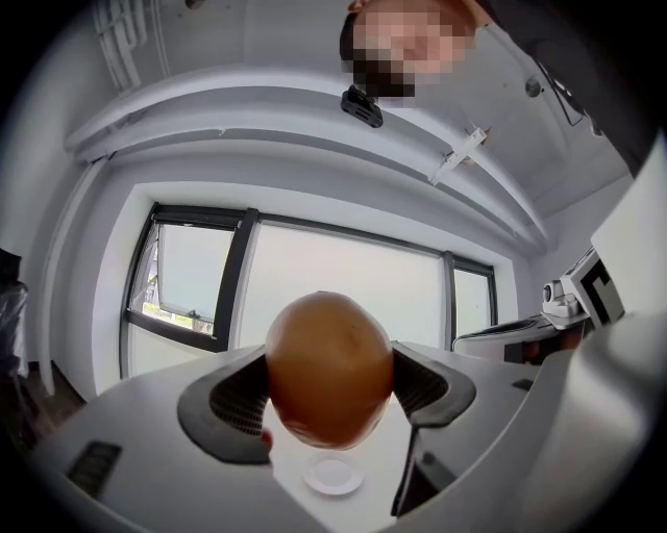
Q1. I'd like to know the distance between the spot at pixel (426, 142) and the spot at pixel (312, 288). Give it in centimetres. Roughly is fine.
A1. Approx. 109 centimetres.

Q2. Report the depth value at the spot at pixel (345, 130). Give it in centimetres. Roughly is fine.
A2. Approx. 59 centimetres.

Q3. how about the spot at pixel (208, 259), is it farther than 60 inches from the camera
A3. No.

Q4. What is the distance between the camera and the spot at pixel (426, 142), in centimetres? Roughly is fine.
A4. Approx. 62 centimetres.

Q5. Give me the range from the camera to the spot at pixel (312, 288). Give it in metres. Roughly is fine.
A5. Approx. 1.01 metres.

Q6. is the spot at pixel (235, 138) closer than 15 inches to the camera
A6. No.

